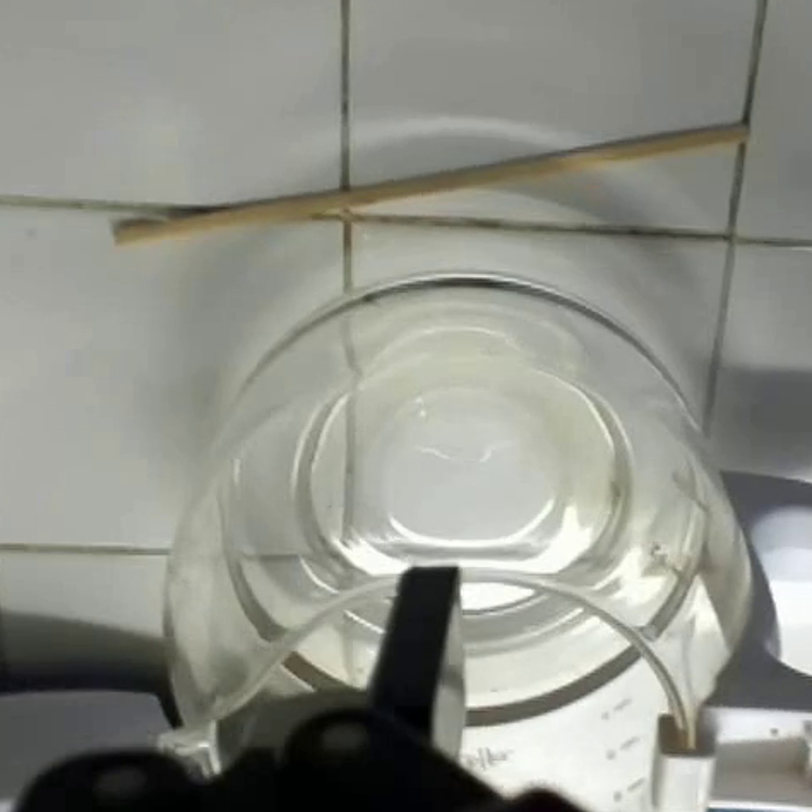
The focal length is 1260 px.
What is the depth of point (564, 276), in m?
0.371
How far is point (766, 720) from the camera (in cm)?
28.1
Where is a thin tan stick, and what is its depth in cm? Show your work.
Position in the image: (501, 173)
Edges: (114, 236), (746, 134)
Apparent span = √((746 − 114)² + (236 − 134)²) = 640 px
Physical span ≈ 18.2 cm
Distance from the camera = focal length × physical span ÷ apparent span = 1260 × 18.2 ÷ 640 = 35.8 cm
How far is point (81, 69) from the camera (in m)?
0.337
